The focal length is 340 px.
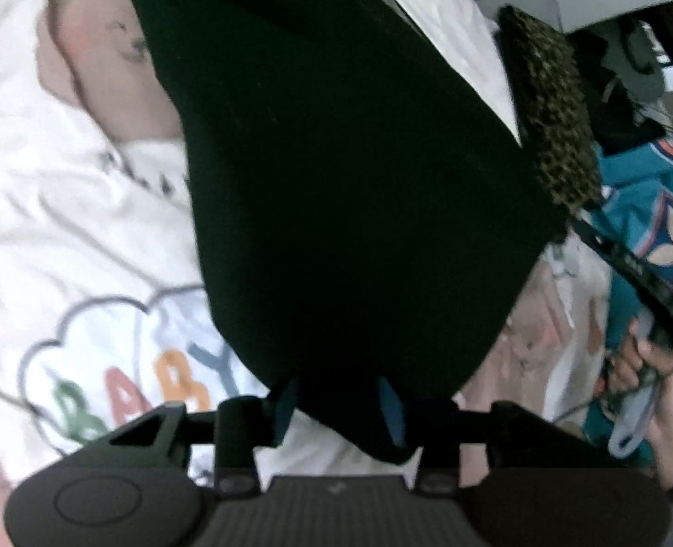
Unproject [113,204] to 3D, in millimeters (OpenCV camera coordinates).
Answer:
(-114, -37, 145)

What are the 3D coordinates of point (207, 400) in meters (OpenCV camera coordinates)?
(-0.070, 0.068, 0.166)

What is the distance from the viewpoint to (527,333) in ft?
1.041

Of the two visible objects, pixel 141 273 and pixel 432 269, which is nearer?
pixel 141 273

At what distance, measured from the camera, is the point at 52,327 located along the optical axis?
128mm

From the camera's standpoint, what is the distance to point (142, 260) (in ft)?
0.504

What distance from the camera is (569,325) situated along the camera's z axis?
1.193 feet

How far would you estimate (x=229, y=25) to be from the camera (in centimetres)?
17.8

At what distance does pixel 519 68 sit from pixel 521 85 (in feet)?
0.084

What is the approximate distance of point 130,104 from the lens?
0.497 feet

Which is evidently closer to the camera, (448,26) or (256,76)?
(256,76)

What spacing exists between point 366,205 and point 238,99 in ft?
0.356

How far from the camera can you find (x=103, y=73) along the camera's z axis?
14.1 cm

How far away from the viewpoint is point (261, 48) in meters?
0.190

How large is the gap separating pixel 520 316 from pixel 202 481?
12.38 inches

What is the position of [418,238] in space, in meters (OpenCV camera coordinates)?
(0.060, -0.026, 0.242)

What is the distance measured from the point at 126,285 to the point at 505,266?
298 millimetres

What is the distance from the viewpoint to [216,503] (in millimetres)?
47

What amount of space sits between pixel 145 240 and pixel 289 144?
0.102 metres

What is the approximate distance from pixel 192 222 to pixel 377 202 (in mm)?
122

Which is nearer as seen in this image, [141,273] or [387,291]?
[141,273]
